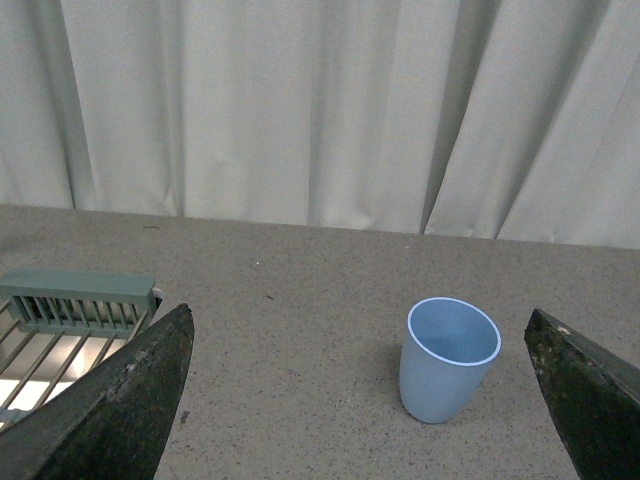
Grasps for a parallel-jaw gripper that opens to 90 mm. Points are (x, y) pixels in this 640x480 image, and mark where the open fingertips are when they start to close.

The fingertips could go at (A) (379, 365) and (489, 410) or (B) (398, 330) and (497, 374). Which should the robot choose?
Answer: B

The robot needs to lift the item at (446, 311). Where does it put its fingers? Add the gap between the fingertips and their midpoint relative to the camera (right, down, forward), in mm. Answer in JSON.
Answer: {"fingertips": [[397, 331], [498, 373]], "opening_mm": 90, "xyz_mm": [111, 93, 351]}

